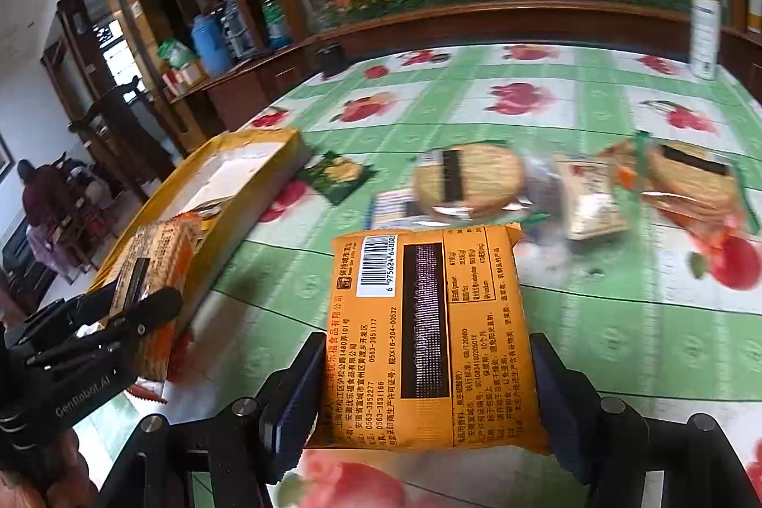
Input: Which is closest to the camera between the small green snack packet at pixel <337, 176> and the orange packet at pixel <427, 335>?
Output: the orange packet
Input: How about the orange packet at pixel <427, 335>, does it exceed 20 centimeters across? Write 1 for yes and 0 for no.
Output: 0
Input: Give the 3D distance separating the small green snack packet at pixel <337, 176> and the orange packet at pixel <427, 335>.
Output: about 23.8 centimeters
